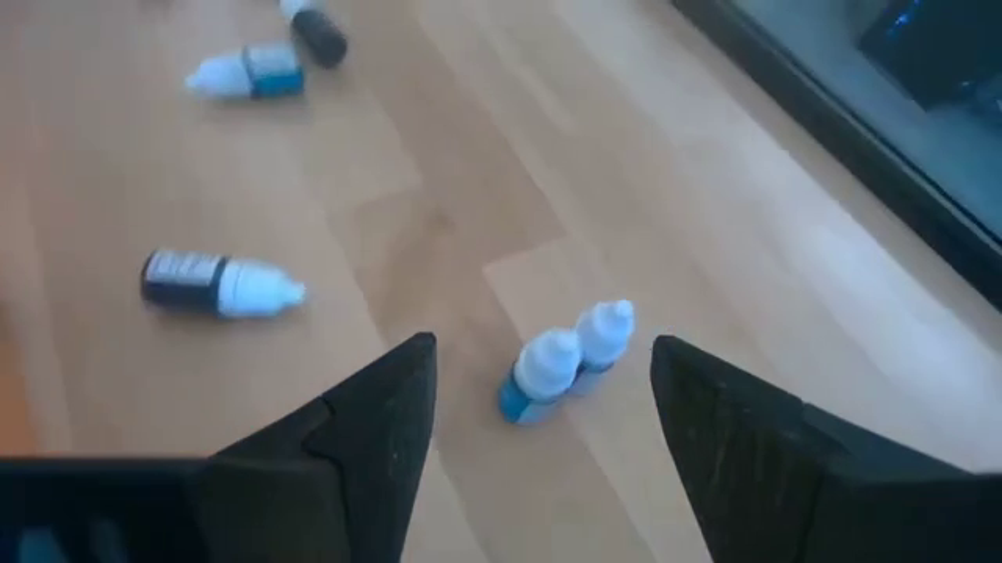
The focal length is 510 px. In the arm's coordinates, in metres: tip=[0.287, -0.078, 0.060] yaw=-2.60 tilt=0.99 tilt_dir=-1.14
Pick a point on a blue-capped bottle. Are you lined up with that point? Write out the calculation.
Blue-capped bottle: pixel (540, 376)
Spot straight below the gripper: (492, 464)
Offset right in the picture ≈ 0.009 m
Offset up in the picture ≈ 0.019 m
Picture right, in the arm's axes = (cos(yaw), sin(yaw)) = (cos(-2.60), sin(-2.60)) = (-0.857, -0.516)
Picture up, in the arm's axes = (-sin(yaw), cos(yaw)) = (0.516, -0.857)
Move = offset right × picture right + offset up × picture up = 0.009 × (-0.857, -0.516) + 0.019 × (0.516, -0.857) = (0.002, -0.021) m
New position = tip + move = (0.287, -0.078) + (0.002, -0.021) = (0.289, -0.099) m
Length of the move = √(0.002² + (-0.021)²) = 0.021 m
Lined up (within 0.02 m)? 0.021 ≥ 0.02, so no
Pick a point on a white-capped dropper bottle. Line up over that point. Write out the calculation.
White-capped dropper bottle: pixel (606, 322)
Spot straight below the gripper: (492, 464)
Offset right in the picture ≈ 0.031 m
Offset up in the picture ≈ 0.038 m
Picture right, in the arm's axes = (cos(yaw), sin(yaw)) = (cos(-2.60), sin(-2.60)) = (-0.857, -0.516)
Picture up, in the arm's axes = (-sin(yaw), cos(yaw)) = (0.516, -0.857)
Move = offset right × picture right + offset up × picture up = 0.031 × (-0.857, -0.516) + 0.038 × (0.516, -0.857) = (-0.007, -0.049) m
New position = tip + move = (0.287, -0.078) + (-0.007, -0.049) = (0.280, -0.127) m
Length of the move = √((-0.007)² + (-0.049)²) = 0.049 m
Lined up before the move (within 0.02 m)? 0.049 ≥ 0.02, so no
